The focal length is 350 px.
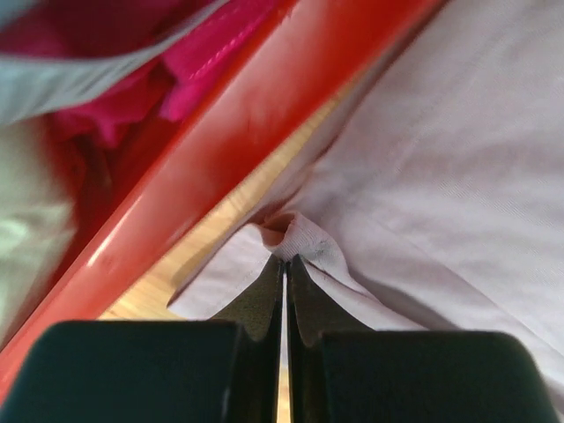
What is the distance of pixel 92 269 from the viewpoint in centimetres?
7.8

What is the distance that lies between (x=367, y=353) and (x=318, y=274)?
14.0cm

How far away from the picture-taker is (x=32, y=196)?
0.086 m

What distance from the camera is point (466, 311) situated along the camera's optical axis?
0.178 metres

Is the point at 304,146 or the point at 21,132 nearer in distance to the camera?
the point at 21,132

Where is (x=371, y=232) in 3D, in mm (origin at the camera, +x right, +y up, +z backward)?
(40, -9, -167)

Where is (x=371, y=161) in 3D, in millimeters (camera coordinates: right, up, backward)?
(36, 23, -150)

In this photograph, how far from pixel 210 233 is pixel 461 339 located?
0.152 metres

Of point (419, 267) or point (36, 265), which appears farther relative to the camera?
point (419, 267)

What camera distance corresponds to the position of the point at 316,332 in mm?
71

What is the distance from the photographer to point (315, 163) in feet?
0.503

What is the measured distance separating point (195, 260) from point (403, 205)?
111 millimetres

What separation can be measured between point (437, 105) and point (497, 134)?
25mm

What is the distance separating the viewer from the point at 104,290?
0.082 metres

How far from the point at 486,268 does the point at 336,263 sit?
0.072 m

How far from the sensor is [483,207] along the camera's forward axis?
5.75 inches

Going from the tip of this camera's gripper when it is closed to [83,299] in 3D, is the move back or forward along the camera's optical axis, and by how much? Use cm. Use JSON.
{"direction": "back", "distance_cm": 6.4}

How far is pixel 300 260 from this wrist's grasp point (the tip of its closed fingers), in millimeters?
15

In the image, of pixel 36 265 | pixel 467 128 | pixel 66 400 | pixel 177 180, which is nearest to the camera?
pixel 66 400

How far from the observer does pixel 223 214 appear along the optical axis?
166 mm

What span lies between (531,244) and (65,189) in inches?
7.11

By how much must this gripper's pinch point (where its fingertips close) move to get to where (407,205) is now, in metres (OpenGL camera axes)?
(0.055, 0.024, -0.005)

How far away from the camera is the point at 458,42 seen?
117 millimetres

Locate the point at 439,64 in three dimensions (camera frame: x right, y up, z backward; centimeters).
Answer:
(5.5, 5.4, -12.4)

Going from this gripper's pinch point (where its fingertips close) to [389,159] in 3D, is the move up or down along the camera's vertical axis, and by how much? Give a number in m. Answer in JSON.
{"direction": "up", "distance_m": 0.044}

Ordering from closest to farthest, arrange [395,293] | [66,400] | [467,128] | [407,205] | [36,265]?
1. [66,400]
2. [36,265]
3. [467,128]
4. [407,205]
5. [395,293]

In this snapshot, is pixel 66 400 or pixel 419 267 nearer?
pixel 66 400
